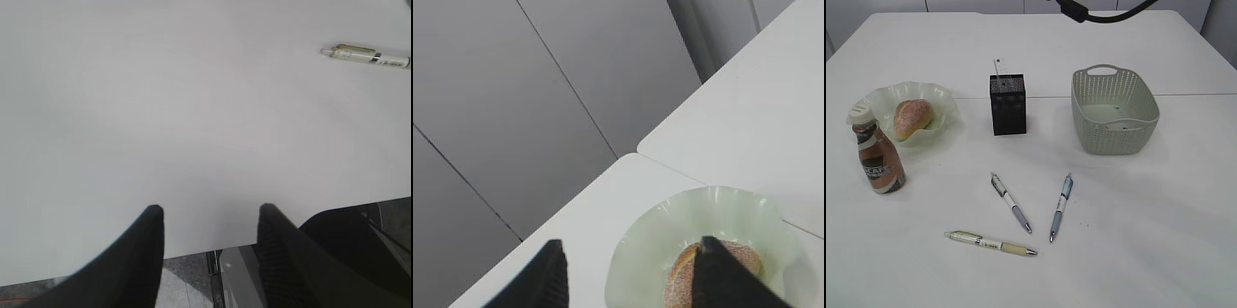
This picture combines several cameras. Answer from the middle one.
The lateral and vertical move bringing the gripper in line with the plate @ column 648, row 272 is 32 mm right and 274 mm down.
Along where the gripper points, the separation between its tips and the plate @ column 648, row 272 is 324 mm.
